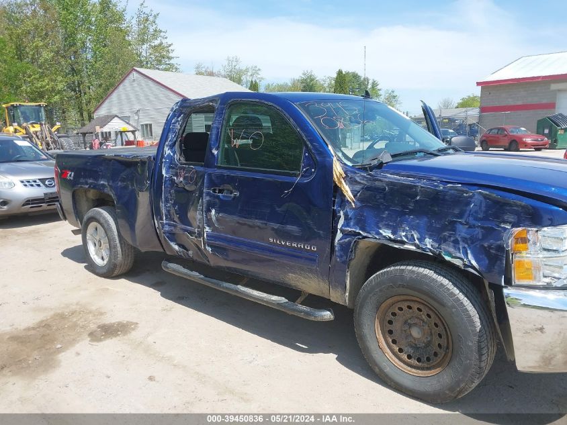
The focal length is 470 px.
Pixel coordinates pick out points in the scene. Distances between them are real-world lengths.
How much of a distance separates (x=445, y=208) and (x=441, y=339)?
2.73 feet

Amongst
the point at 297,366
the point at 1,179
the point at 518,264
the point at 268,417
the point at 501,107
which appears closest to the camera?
the point at 518,264

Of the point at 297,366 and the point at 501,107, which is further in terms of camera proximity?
the point at 501,107

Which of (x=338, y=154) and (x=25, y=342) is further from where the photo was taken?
(x=25, y=342)

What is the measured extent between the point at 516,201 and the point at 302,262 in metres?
1.46

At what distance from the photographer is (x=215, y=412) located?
9.67 ft

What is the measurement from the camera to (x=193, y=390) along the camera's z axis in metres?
3.19

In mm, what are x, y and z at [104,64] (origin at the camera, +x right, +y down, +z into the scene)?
(-17634, -14625, 45856)

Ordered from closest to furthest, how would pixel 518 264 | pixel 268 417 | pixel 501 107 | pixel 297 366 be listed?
pixel 518 264, pixel 268 417, pixel 297 366, pixel 501 107

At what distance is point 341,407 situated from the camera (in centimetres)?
295

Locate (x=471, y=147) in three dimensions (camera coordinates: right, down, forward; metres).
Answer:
(1.74, -0.61, 4.32)

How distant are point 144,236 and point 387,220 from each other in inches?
107

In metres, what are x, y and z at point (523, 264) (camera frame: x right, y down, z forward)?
(1.26, 0.28, 2.45)

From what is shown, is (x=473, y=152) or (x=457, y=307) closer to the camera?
(x=457, y=307)

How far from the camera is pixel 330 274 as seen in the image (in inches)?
126

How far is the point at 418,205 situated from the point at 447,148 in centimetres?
145

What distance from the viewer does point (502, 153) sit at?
13.0ft

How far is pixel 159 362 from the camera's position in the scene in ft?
11.7

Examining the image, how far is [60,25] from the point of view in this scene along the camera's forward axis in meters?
42.7

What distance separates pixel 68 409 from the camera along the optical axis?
119 inches

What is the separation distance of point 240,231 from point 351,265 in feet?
3.31

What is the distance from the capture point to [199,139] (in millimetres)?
4461

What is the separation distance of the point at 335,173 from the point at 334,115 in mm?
726
